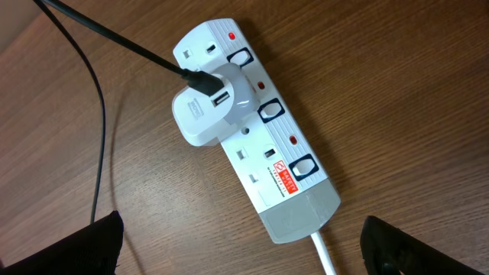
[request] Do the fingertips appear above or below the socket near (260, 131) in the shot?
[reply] below
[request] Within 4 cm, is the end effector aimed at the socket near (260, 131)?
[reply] yes
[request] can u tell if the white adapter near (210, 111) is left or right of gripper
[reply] left
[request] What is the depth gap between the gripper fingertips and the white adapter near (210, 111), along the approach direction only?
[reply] 4.3 in
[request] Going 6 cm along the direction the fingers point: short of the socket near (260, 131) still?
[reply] yes
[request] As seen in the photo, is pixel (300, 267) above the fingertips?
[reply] no
